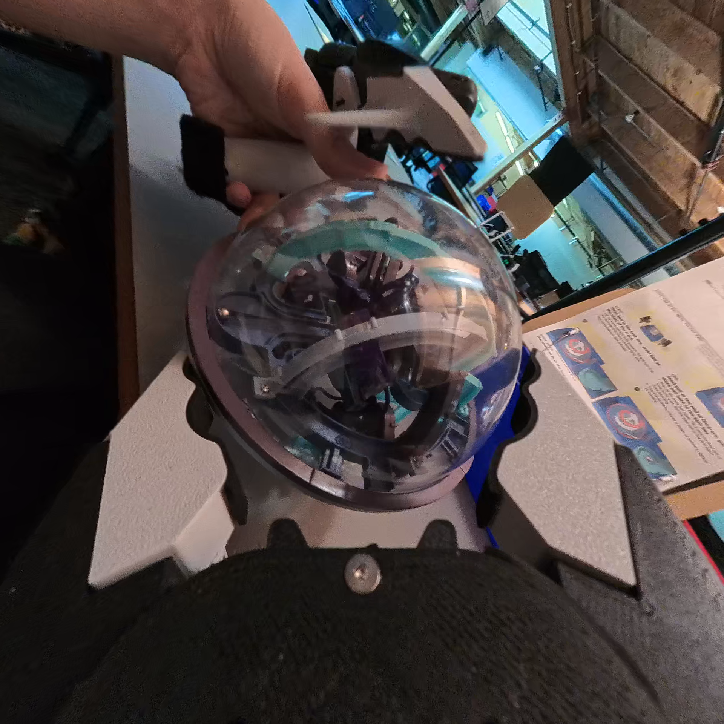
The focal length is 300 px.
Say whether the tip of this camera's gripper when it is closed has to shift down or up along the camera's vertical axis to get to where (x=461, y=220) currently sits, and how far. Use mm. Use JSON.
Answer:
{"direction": "up", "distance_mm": 44}

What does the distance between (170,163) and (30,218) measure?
2.047 ft

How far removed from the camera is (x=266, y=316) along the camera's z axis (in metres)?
0.109

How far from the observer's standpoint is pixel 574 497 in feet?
0.215

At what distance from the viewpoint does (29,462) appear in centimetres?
16.2

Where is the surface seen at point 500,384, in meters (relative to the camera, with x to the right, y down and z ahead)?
(0.054, 0.009, 0.118)

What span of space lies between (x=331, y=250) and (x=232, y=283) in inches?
1.54

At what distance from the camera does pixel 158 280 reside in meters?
0.185

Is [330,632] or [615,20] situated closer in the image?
[330,632]

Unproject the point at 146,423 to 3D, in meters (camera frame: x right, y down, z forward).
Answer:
(-0.059, 0.017, 0.083)

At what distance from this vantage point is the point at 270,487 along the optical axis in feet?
0.576

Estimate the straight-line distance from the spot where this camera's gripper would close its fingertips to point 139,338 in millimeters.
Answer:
118

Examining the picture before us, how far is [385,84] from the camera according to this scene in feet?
0.455

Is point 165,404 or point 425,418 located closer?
point 165,404

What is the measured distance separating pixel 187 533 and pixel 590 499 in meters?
0.083

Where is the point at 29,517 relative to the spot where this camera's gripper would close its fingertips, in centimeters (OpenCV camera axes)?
(-17.5, 9.7, 0.7)

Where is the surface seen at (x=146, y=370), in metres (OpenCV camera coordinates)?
(-0.111, 0.005, 0.156)

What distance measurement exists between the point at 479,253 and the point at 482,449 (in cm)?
27.5

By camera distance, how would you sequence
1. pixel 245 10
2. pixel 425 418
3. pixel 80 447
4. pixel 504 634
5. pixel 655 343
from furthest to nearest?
pixel 655 343 > pixel 80 447 > pixel 245 10 > pixel 425 418 > pixel 504 634

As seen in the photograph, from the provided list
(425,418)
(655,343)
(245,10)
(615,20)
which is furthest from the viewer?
(615,20)

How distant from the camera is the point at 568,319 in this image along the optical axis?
20.77 inches

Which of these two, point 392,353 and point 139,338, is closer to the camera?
point 392,353

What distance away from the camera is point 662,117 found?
14.342 ft

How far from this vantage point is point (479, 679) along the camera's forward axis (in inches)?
1.56

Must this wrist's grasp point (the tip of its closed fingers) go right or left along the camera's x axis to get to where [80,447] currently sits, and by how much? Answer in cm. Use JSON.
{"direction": "left", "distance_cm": 16.6}

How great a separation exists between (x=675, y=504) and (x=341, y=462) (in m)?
0.555

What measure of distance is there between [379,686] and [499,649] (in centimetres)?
1.7
